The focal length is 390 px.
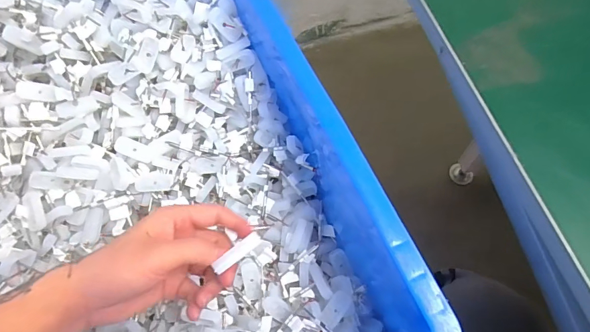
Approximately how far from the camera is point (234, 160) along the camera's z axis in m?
0.484

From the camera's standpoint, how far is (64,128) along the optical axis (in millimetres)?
448

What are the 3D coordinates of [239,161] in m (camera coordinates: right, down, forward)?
(-0.069, -0.005, 0.485)

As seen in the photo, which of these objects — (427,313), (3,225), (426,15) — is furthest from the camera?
(3,225)

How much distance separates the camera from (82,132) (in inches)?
17.50

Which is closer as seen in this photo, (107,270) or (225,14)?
(107,270)

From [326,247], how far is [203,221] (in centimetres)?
18.9

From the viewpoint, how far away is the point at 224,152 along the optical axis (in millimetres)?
485

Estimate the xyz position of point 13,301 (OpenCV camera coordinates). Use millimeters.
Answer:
(-188, 91, 262)

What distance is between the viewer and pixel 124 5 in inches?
17.63

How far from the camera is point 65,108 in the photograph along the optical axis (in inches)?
17.49

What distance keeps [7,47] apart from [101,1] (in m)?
0.117

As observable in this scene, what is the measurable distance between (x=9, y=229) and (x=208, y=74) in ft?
0.889

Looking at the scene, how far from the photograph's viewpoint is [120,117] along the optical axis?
0.471 meters

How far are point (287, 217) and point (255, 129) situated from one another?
0.389ft

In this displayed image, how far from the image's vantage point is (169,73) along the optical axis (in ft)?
1.529

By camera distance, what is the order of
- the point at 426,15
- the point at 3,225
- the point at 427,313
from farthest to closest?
1. the point at 3,225
2. the point at 426,15
3. the point at 427,313

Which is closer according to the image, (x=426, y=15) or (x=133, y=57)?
(x=426, y=15)

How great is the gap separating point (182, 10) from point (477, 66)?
0.326 metres

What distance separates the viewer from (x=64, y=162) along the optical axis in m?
0.445

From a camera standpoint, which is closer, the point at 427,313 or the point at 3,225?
the point at 427,313

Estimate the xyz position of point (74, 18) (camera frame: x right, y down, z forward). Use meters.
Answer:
(-0.246, -0.165, 0.438)

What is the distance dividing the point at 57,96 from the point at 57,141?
52mm
